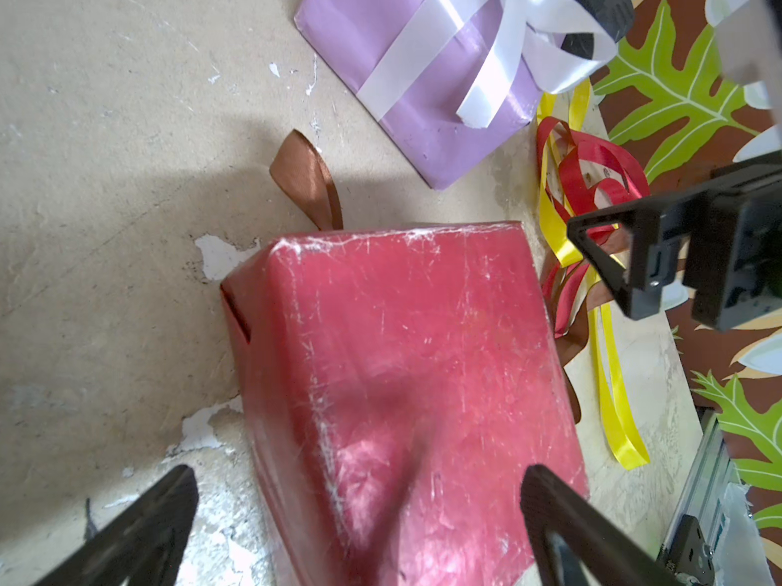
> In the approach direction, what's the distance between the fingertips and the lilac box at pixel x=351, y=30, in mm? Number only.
171
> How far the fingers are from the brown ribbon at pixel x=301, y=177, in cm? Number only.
13.6
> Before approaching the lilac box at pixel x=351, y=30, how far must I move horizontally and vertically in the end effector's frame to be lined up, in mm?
left 7, up 128
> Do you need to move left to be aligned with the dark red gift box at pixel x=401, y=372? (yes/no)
no
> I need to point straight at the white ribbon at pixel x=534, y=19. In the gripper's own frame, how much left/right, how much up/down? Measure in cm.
right 9.2, up 13.1
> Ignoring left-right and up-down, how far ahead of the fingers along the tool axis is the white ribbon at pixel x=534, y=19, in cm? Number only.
16.1
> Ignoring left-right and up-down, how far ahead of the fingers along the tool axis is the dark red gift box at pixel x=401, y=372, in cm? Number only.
2.7
